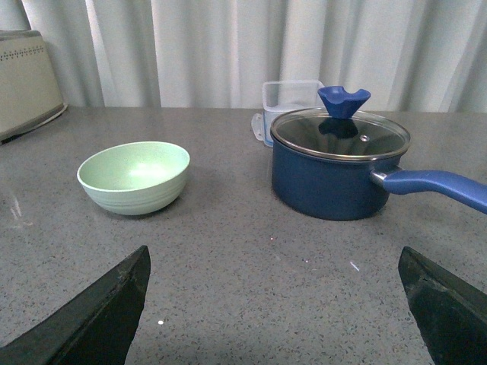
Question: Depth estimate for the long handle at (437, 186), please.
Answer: The camera is 26.4 centimeters from the long handle at (437, 186).

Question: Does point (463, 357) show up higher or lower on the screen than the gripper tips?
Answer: Point (463, 357) is lower in the photo.

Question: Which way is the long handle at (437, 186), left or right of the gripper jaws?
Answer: For the long handle at (437, 186), it's right.

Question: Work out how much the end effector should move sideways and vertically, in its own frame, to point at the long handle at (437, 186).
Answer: The sideways and vertical offset from the gripper's axis to the long handle at (437, 186) is 16.2 centimeters right and 6.3 centimeters down.

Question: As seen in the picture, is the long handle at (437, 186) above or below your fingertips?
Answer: The long handle at (437, 186) appears above the fingertips in the picture.

